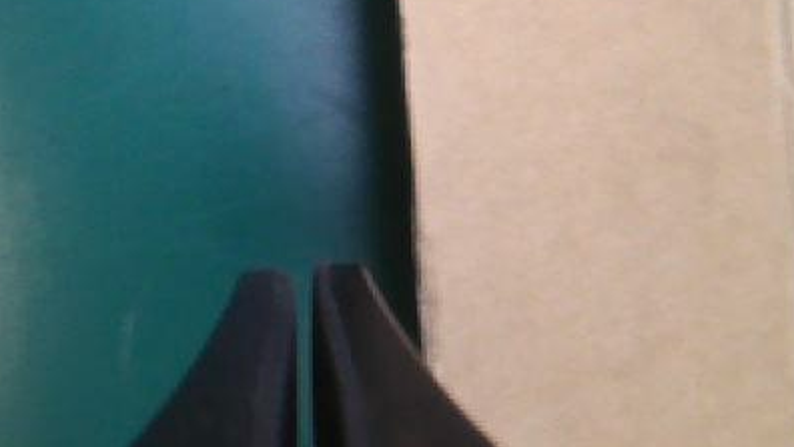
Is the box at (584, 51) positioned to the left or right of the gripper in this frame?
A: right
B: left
A
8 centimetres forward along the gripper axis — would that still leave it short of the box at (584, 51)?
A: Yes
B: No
A
